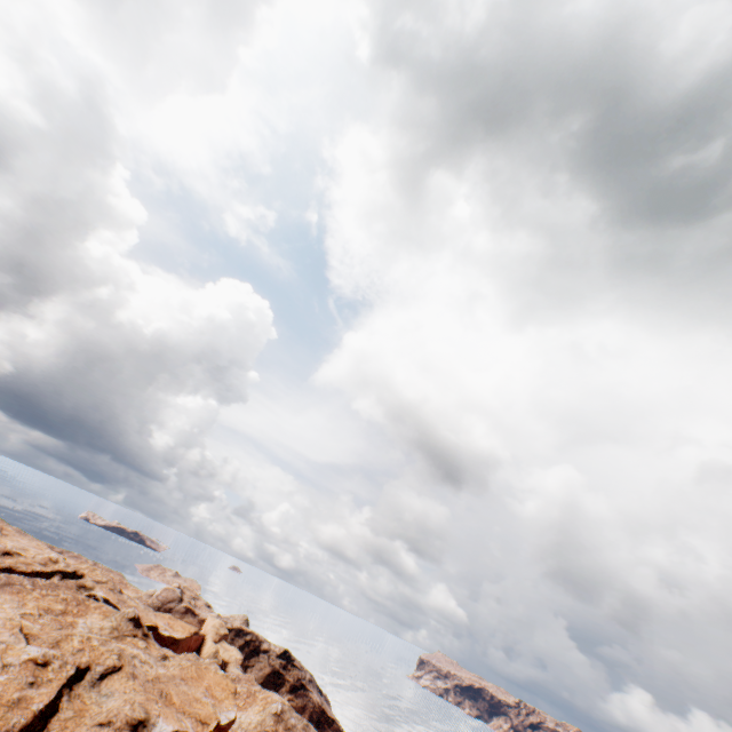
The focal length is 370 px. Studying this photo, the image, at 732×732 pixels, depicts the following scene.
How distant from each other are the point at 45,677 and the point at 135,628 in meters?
23.9

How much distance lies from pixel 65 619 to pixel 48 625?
3.86 m

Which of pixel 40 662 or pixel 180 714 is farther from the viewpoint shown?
pixel 180 714

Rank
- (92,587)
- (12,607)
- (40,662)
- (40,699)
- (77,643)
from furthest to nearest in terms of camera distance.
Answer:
(92,587)
(12,607)
(77,643)
(40,662)
(40,699)

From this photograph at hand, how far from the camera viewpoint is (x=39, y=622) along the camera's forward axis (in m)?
43.7

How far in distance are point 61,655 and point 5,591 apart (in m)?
18.8

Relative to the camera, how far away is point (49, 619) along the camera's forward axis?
4556 centimetres

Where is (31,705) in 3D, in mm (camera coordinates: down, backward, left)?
(26943, -29078, 26579)

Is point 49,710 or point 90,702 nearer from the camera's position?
point 49,710

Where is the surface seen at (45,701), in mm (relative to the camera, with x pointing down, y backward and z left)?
(27401, -29875, 26187)

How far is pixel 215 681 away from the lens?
46.6m

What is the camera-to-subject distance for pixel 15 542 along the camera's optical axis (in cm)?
6756

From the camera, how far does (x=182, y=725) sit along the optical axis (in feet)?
112

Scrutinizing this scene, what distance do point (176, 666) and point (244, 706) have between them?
2051cm

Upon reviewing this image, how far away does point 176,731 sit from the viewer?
32.1 metres

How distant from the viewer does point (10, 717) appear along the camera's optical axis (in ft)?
89.5

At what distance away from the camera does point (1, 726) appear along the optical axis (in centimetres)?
2633

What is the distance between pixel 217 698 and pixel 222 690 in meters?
1.81

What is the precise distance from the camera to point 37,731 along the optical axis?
28.4 metres

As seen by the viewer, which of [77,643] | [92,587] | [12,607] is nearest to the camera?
[77,643]

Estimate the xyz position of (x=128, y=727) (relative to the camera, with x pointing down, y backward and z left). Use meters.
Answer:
(29.80, -30.12, 19.53)

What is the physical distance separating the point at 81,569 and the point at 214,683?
136 ft

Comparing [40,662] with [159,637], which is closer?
[40,662]
